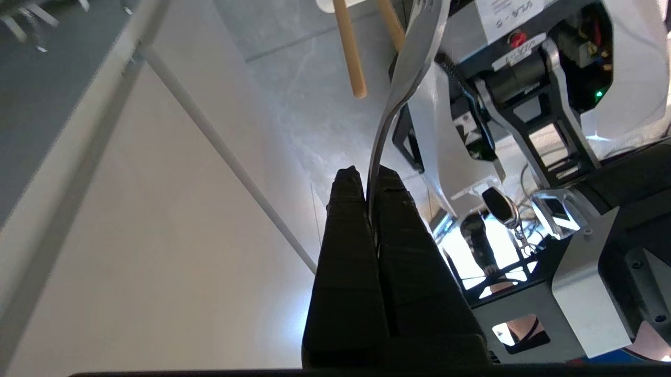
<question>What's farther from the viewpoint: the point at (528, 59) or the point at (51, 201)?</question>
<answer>point at (528, 59)</answer>
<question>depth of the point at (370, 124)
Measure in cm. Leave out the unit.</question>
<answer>101.0</answer>
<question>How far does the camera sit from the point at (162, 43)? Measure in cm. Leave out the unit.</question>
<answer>39.7</answer>
